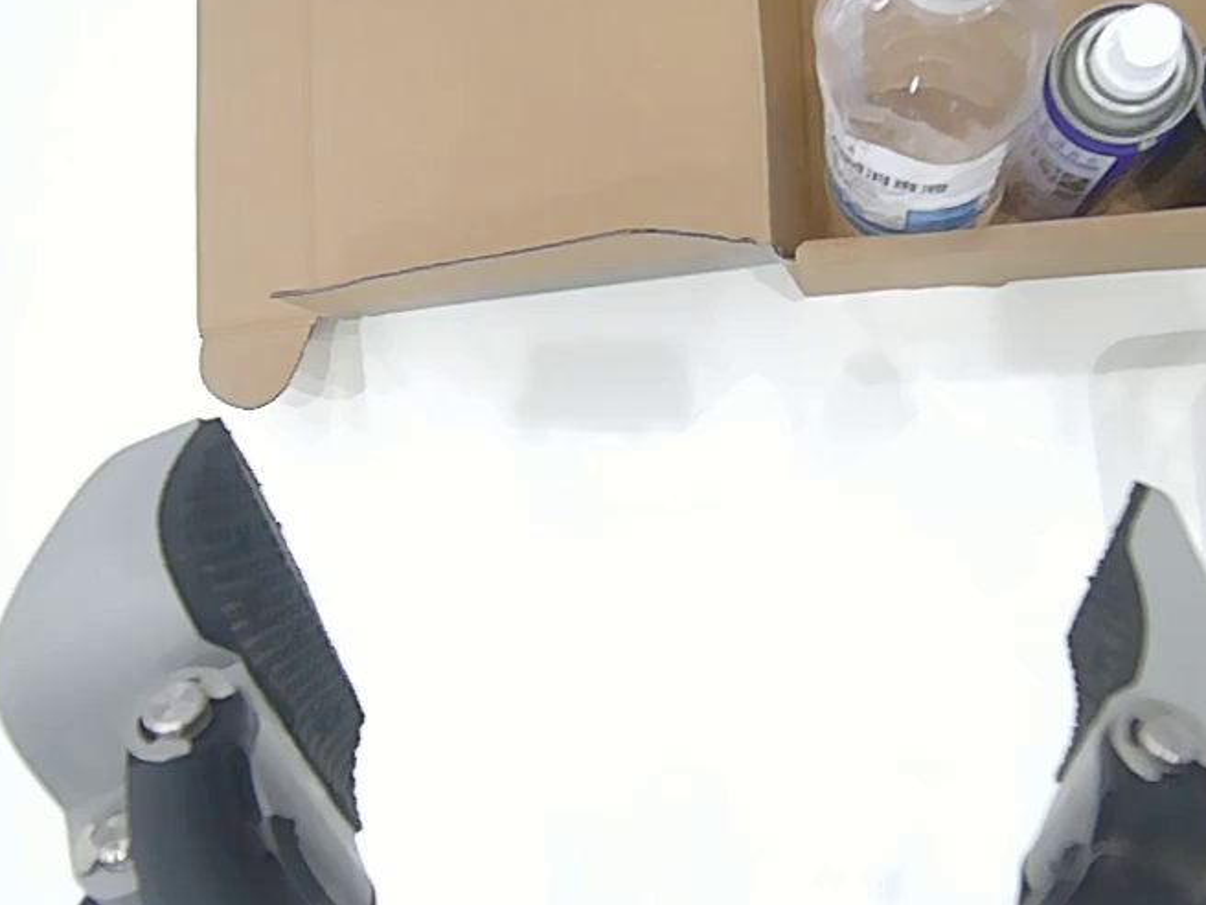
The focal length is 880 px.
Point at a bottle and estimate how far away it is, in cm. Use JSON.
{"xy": [931, 28], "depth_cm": 21.1}
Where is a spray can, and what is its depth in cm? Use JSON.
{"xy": [1118, 89], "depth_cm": 24.8}
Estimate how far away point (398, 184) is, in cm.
36.4
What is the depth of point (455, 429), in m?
0.40
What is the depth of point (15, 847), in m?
0.44
